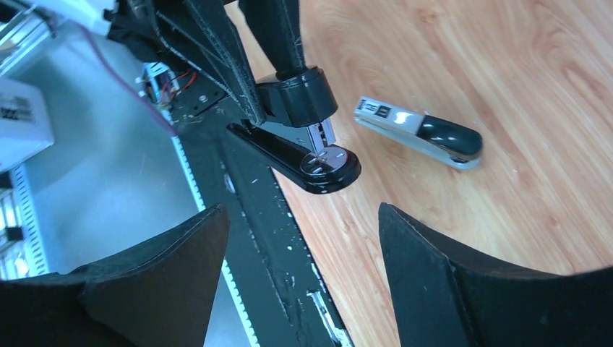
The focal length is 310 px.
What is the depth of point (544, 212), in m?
0.329
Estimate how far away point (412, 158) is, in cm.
37.9
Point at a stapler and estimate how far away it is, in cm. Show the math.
Location: (449, 142)
Edges: (356, 109), (480, 155)
Apparent size = √((480 − 356)² + (155 − 109)²) = 132 px
Physical size ≈ 14.3 cm
Depth = focal length × physical size / apparent size = 310 × 14.3 / 132 = 33.6 cm
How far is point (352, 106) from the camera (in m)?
0.410
